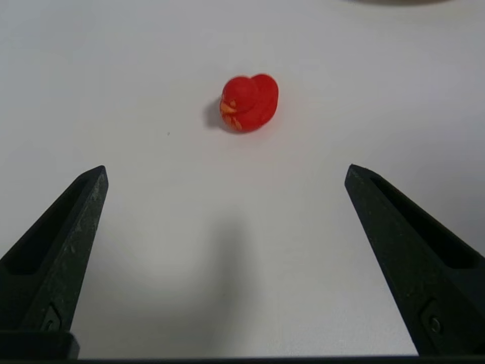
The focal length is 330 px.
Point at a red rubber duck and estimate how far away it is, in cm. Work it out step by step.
Position in the image: (250, 102)
Opposite edges: (219, 103), (277, 103)
Apparent span = 277 - 219 = 58 px
Physical span: about 4.5 cm
Depth = focal length * physical span / apparent span = 330 * 4.5 / 58 = 25.6 cm
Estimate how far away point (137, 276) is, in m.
0.224
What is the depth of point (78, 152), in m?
0.282
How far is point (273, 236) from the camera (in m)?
0.220
